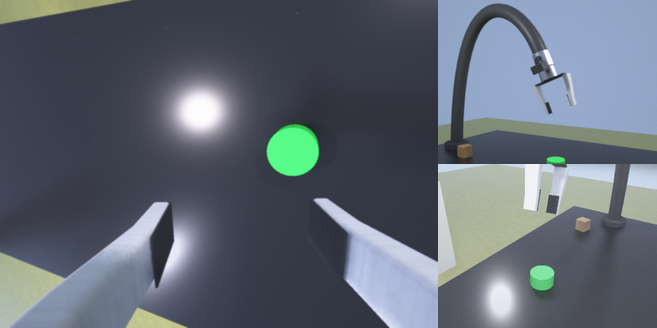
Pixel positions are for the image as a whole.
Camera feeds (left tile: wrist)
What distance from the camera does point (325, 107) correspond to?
0.832 ft

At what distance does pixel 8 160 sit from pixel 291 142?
0.608 metres

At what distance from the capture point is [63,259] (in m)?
0.541

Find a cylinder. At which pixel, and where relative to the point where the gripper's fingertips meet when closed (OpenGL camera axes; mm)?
(293, 150), offset (69, 45, -124)

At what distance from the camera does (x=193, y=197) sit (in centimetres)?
35.3

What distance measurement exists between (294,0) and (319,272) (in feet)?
1.083

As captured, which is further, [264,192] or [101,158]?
[101,158]

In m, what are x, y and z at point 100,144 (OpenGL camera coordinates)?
(-0.203, 0.034, -0.394)

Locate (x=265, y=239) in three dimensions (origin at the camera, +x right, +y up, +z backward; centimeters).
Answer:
(6.7, -10.7, -32.7)

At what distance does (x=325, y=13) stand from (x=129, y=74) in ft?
0.852

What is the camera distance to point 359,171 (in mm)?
259

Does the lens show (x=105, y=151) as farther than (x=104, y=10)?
Yes

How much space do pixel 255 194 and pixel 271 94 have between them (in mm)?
131

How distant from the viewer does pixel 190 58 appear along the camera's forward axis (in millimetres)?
294

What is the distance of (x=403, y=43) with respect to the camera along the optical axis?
0.215 m

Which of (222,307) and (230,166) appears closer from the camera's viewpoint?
(230,166)

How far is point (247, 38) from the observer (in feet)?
0.864

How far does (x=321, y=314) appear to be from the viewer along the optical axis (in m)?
0.327
